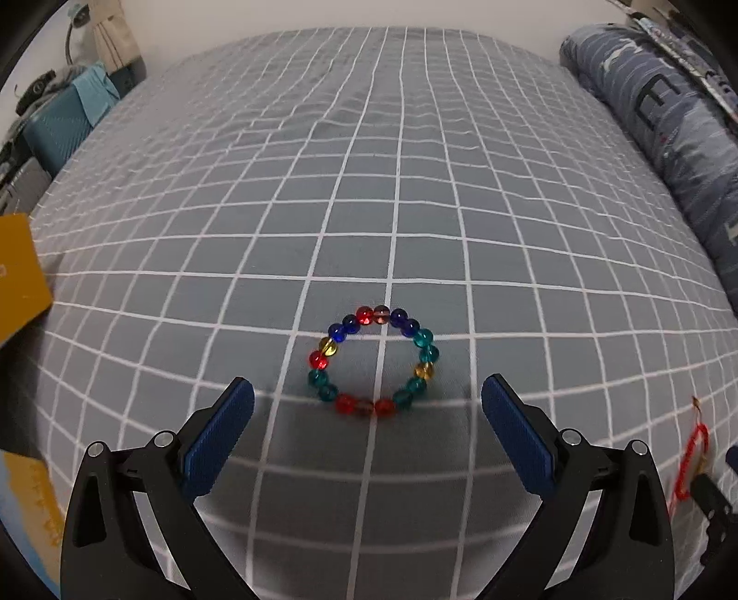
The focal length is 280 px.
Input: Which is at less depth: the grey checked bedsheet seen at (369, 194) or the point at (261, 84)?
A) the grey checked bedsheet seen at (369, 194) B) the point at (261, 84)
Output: A
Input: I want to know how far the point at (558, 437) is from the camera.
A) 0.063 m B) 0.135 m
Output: A
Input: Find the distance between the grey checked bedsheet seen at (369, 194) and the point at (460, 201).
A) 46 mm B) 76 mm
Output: B
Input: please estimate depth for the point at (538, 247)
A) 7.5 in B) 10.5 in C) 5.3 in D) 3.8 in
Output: A
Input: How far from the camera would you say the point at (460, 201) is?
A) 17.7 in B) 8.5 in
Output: B
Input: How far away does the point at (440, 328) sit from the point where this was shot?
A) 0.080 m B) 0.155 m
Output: B
